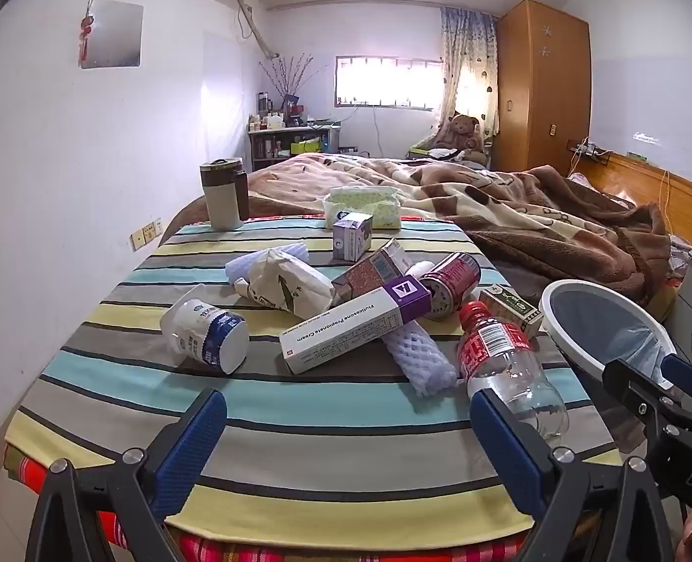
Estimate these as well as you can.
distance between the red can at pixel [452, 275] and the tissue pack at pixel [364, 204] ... 29.3cm.
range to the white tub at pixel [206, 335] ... 22.2cm.
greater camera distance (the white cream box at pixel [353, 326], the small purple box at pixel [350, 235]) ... The small purple box.
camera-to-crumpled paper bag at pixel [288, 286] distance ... 30.3cm.
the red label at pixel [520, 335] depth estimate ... 19.8cm.
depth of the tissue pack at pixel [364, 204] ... 54.8cm.
